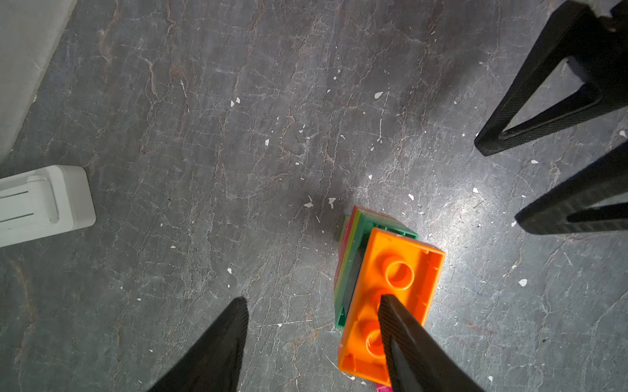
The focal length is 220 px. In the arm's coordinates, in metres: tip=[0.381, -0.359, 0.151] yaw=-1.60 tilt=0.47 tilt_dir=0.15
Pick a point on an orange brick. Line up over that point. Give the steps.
Orange brick: at (393, 288)
Where the gripper would land: (325, 237)
Offset right in the image ≈ 0.036 m
Offset up in the image ≈ 0.007 m (as if seen from straight overhead; perspective puts the point's pixel below the landing spot)
Image right, in the arm's axes = (cos(yaw), sin(yaw)) = (cos(-1.60), sin(-1.60)) = (-0.029, -1.000)
Image up, in the arm's axes = (-sin(yaw), cos(yaw)) = (1.000, -0.029)
Move = offset right * image right + offset up * image up = 0.036 * (-0.029, -1.000) + 0.007 * (1.000, -0.029) = (0.006, -0.036) m
New position = tip + move = (0.381, -0.359) + (0.006, -0.036) = (0.387, -0.395) m
Distance to move = sqrt(0.006^2 + (-0.036)^2) = 0.036 m
Lined up before moving (within 0.02 m)? 0.036 >= 0.02, so no
